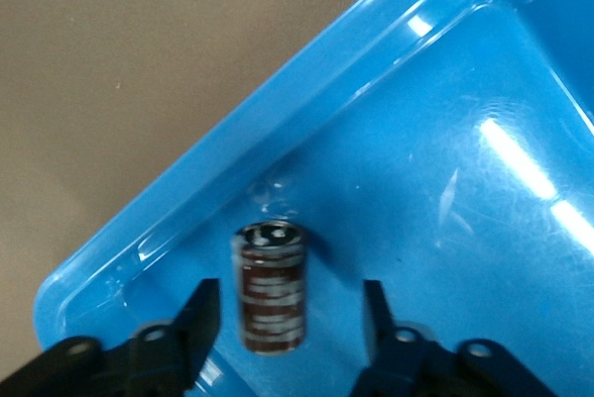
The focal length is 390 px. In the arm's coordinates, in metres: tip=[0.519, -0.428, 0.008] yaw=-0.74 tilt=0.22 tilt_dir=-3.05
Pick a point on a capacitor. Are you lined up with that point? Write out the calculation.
Capacitor: pixel (267, 247)
Where the gripper would land: (290, 311)
Offset right in the picture ≈ -0.006 m
Offset up in the picture ≈ 0.034 m
Picture right, in the arm's axes = (cos(yaw), sin(yaw)) = (cos(-0.74), sin(-0.74)) = (0.738, -0.674)
Picture up, in the arm's axes = (-sin(yaw), cos(yaw)) = (0.674, 0.738)
Move = offset right × picture right + offset up × picture up = -0.006 × (0.738, -0.674) + 0.034 × (0.674, 0.738) = (0.018, 0.029) m
New position = tip + move = (0.519, -0.428) + (0.018, 0.029) = (0.537, -0.399) m
Length of the move = √(0.018² + 0.029²) = 0.034 m
Lined up (within 0.02 m)? 0.034 ≥ 0.02, so no
